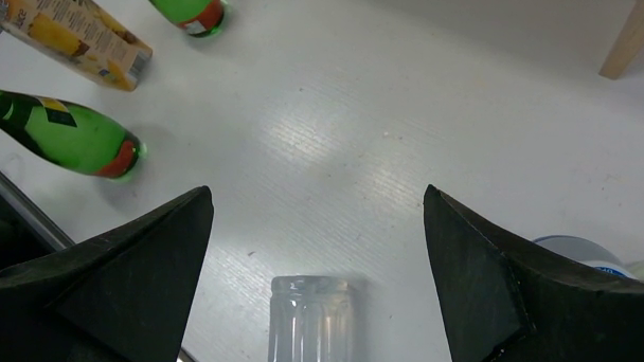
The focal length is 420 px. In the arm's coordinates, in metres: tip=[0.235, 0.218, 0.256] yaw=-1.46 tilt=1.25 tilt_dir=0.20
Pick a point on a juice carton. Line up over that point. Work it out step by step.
Juice carton: at (31, 0)
Spot straight below the gripper: (404, 261)
Offset right in the image ≈ -0.313 m
Offset up in the image ≈ 0.228 m
Image right, in the arm's axes = (cos(yaw), sin(yaw)) = (cos(-1.46), sin(-1.46)) = (0.111, -0.994)
Image up, in the arm's axes = (-sin(yaw), cos(yaw)) = (0.994, 0.111)
Move = offset right * image right + offset up * image up = -0.313 * (0.111, -0.994) + 0.228 * (0.994, 0.111) = (0.192, 0.336) m
Target = tip + move = (0.235, 0.218) + (0.192, 0.336) = (0.427, 0.554) m
Length of the move = sqrt(0.192^2 + 0.336^2) = 0.387 m
Lined up before moving (within 0.02 m)? 0.387 >= 0.02, so no
